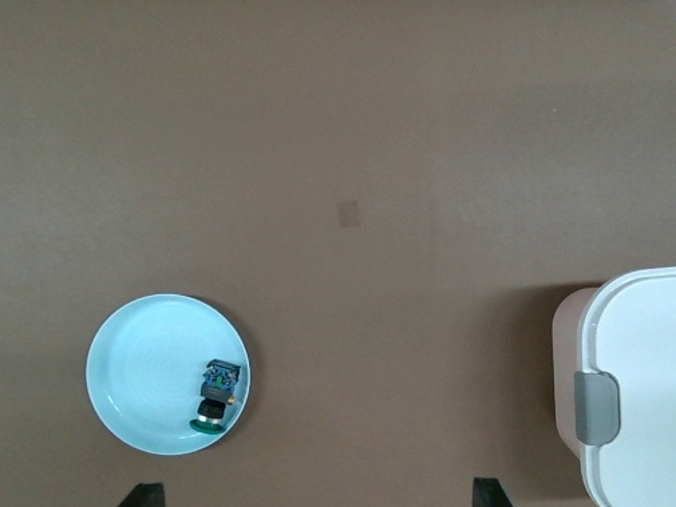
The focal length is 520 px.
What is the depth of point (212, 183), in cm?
59.0
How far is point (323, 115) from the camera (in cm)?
58.7
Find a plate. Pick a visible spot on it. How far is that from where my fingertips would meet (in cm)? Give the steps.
Where the fingertips would meet: pixel (322, 489), depth ≈ 16.4 cm
Plate: pixel (153, 348), depth ≈ 59.8 cm
Forward = object depth − fingertip depth = 59.8 − 16.4 = 43.4 cm
Right of the fingertips ≈ -22.3 cm
Down from the fingertips ≈ 0.1 cm
Total distance = √(forward² + right² + down²) = √(43.4² + (-22.3)² + 0.1²) = 48.8 cm
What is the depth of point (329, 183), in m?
0.591
